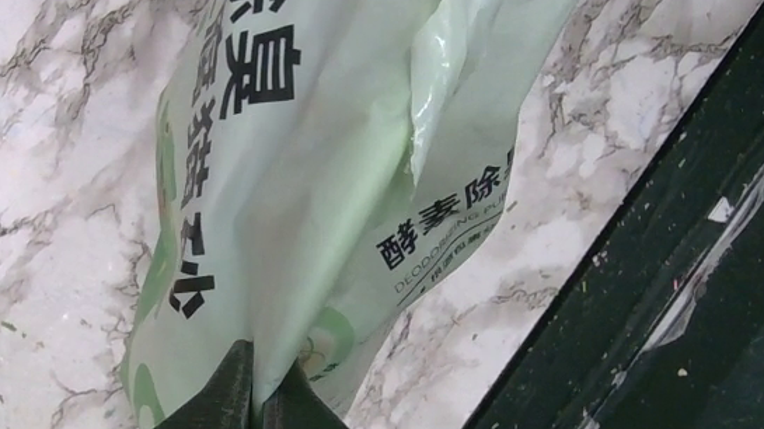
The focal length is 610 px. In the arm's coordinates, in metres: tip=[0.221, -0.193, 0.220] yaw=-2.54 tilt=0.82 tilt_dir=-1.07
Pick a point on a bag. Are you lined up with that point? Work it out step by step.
Bag: pixel (373, 39)
Spot straight below the gripper: (242, 288)
Offset right in the picture ≈ 0.017 m
Offset up in the picture ≈ 0.064 m
Picture right, in the arm's axes = (cos(yaw), sin(yaw)) = (cos(-2.54), sin(-2.54)) = (-0.824, -0.566)
Picture up, in the arm's axes = (-sin(yaw), cos(yaw)) = (0.566, -0.824)
Move = offset right × picture right + offset up × picture up = 0.017 × (-0.824, -0.566) + 0.064 × (0.566, -0.824) = (0.022, -0.062) m
Target = tip + move = (0.221, -0.193) + (0.022, -0.062) = (0.243, -0.255) m
Distance to move = √(0.022² + (-0.062)²) = 0.066 m
Lined up (within 0.02 m)? 0.066 ≥ 0.02, so no
